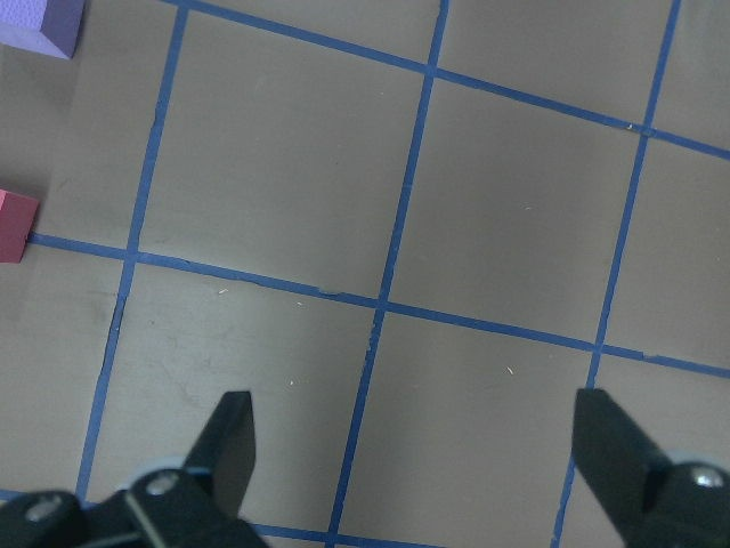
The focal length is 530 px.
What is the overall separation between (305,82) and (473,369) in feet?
1.071

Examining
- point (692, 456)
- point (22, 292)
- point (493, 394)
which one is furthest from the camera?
point (692, 456)

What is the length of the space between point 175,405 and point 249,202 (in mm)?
202

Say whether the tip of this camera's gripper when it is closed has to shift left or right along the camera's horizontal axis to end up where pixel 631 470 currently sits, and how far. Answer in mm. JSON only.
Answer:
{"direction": "right", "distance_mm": 42}

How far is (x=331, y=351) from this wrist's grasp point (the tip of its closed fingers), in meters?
0.366

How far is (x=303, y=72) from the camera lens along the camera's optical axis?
0.505 meters

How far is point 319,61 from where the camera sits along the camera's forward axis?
19.97 inches

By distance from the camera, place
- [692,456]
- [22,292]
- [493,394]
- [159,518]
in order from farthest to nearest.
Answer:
[692,456]
[493,394]
[22,292]
[159,518]

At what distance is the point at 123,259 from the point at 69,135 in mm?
120

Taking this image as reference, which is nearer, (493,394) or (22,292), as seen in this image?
(22,292)

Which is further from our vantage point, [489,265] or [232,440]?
[489,265]

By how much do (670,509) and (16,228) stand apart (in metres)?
0.511

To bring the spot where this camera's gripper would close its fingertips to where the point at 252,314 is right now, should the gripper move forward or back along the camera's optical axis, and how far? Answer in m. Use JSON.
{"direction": "forward", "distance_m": 0.347}

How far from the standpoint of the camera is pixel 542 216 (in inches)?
21.61

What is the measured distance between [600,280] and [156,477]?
54.1 centimetres

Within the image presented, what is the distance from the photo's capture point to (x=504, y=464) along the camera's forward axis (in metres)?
0.552

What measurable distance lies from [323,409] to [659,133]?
0.455 meters

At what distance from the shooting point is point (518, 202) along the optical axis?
544mm

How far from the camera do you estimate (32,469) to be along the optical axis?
0.479m

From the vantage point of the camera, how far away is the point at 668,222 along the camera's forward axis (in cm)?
57.3

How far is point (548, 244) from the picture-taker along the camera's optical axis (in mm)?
551

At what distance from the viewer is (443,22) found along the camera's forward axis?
52.5 centimetres

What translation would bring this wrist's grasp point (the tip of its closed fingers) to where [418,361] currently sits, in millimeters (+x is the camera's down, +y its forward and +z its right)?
(50, 374, 32)

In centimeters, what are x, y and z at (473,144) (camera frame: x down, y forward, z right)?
(-12.8, 53.4, 10.0)

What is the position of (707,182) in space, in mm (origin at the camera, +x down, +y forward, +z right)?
(-98, 579, 363)

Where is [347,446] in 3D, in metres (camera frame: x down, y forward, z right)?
(0.172, 0.525, -0.027)
